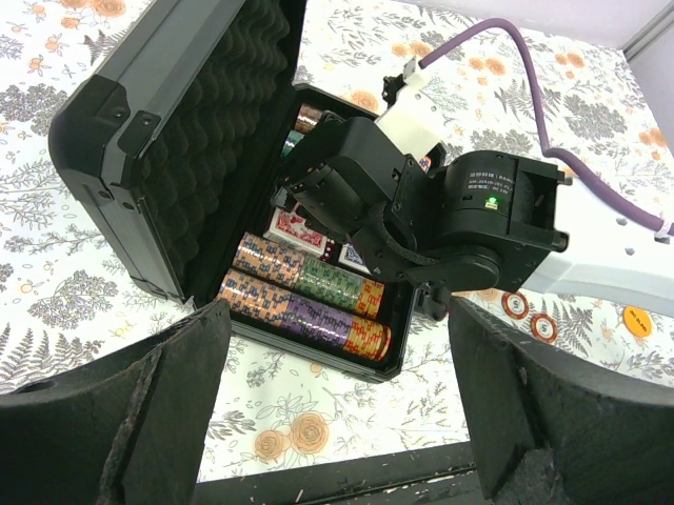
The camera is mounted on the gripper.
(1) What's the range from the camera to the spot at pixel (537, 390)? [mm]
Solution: 80 millimetres
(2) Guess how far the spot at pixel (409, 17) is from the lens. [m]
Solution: 0.712 metres
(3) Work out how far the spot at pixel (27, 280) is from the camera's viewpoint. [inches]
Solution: 15.5 inches
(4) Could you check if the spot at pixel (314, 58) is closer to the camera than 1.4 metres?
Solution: yep
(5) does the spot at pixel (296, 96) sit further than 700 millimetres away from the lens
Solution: nope
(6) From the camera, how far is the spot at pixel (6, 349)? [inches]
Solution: 14.5 inches
